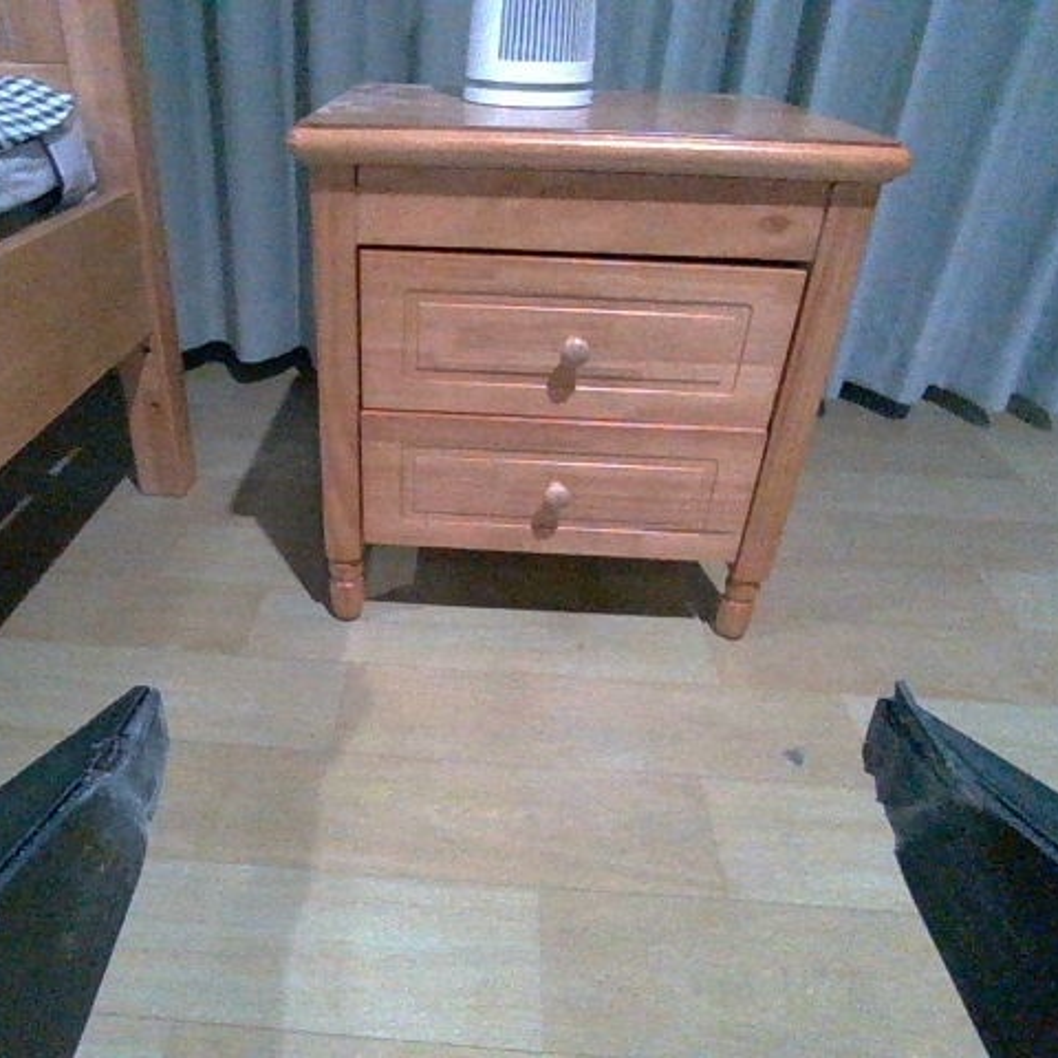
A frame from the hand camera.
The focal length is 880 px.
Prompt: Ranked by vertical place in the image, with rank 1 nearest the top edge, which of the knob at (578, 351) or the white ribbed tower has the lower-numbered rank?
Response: The white ribbed tower.

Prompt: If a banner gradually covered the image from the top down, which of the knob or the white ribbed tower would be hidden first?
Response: The white ribbed tower.

